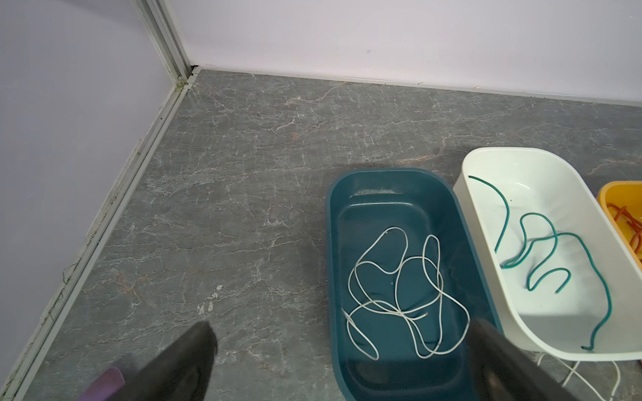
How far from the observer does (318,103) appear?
0.492 m

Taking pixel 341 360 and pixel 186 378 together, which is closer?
pixel 186 378

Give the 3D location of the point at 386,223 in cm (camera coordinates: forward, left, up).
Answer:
(35.9, -9.4, -3.0)

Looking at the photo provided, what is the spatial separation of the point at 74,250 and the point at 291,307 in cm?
33.1

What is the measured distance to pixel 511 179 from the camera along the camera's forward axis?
1.256 feet

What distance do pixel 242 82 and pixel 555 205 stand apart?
57.6cm

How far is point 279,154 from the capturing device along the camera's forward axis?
1.408 ft

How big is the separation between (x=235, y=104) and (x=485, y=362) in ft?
1.683

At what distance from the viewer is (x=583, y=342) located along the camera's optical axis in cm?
27.7

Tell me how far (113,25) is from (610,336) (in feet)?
2.540

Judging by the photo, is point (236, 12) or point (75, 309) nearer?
point (75, 309)

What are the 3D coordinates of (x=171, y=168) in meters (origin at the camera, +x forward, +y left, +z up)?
(0.415, 0.235, 0.048)

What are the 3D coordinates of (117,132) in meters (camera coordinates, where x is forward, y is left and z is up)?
(0.441, 0.339, 0.107)

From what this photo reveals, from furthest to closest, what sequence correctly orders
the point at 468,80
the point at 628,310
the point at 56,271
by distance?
the point at 468,80
the point at 56,271
the point at 628,310

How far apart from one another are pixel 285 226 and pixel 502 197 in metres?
0.334

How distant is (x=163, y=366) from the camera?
7.6 centimetres

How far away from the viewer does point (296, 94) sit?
50.5cm

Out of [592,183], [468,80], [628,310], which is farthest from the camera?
[468,80]

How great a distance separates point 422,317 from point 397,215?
128mm

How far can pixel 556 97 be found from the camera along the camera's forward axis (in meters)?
0.509

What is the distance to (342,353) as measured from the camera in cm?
27.9

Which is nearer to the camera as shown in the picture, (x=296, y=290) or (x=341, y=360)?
(x=341, y=360)

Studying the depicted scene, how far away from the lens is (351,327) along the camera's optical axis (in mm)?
296
